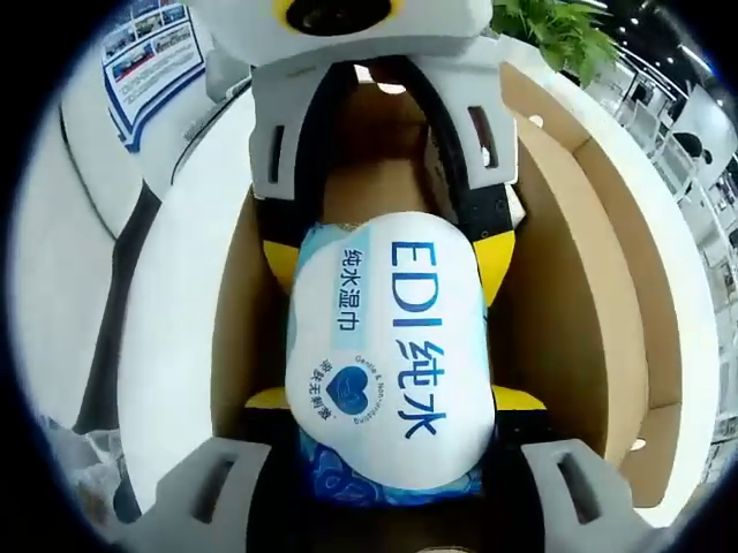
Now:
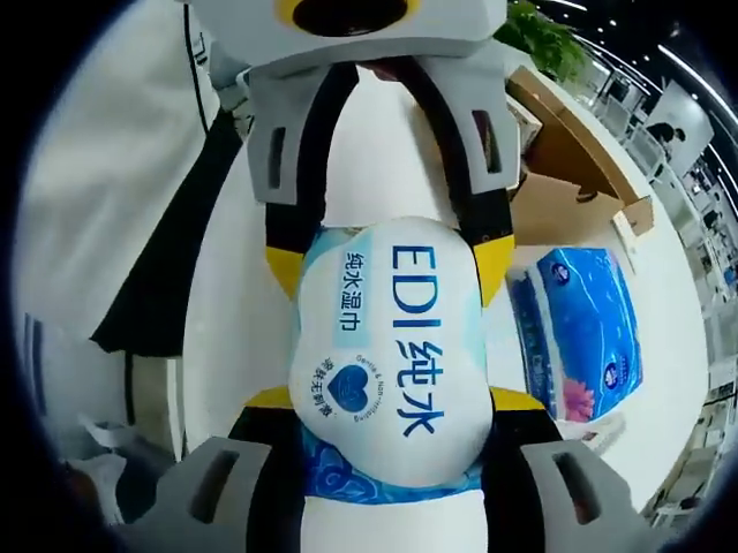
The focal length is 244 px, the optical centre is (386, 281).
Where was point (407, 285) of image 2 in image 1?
moved
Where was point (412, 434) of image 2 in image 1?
moved
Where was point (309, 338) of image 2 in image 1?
moved
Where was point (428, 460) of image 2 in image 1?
moved
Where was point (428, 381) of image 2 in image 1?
moved
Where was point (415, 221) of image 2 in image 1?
moved
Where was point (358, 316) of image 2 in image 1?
moved
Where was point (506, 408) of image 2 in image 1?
on the gripper
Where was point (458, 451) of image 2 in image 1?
moved
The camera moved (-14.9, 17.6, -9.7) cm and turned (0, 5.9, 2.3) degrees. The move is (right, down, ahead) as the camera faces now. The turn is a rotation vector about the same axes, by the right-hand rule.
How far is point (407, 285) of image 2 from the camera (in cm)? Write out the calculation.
In image 1: it moved, so can't triangulate
Depth by eye ≈ 9.4 cm
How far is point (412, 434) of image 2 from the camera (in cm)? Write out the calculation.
In image 1: it moved, so can't triangulate
Depth by eye ≈ 6.9 cm
